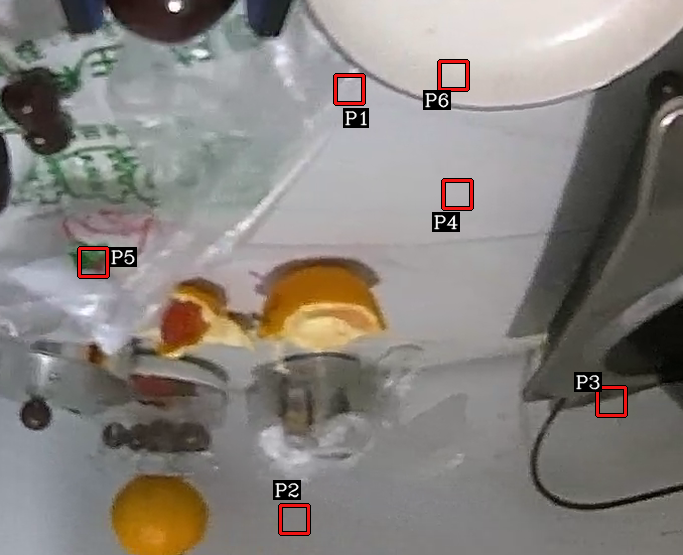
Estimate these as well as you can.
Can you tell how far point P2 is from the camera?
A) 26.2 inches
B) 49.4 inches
A
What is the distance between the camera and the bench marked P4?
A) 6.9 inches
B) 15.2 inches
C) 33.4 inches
B
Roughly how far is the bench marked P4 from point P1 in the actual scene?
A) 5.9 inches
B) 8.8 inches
A
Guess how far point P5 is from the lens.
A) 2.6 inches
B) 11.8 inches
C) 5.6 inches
B
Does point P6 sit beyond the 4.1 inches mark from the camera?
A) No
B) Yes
B
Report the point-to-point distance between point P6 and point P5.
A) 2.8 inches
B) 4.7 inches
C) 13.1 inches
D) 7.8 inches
D
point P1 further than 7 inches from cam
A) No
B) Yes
B
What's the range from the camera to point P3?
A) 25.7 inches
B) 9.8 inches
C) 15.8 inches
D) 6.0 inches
A
